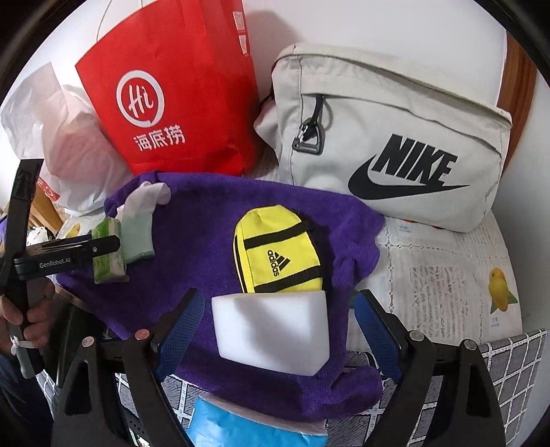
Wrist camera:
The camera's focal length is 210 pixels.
Is the spot at 398,308 nearer to the camera than the spot at 116,214, or the other way round?
Answer: the spot at 398,308
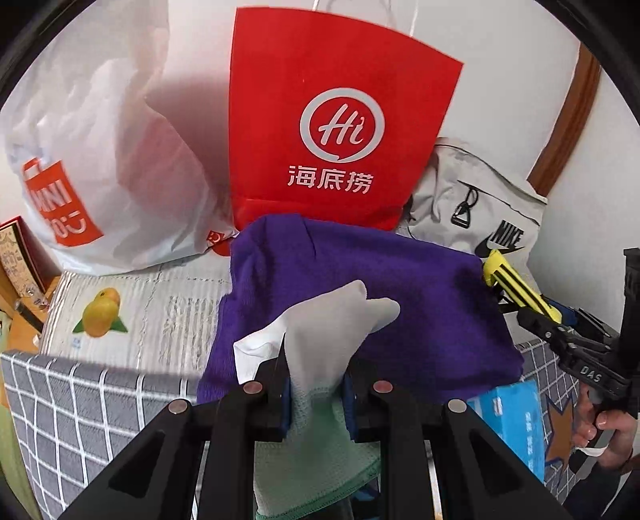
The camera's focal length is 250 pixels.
Is the spot at 422,245 nearer to the camera than the spot at 471,361, or the other way round?
Answer: the spot at 471,361
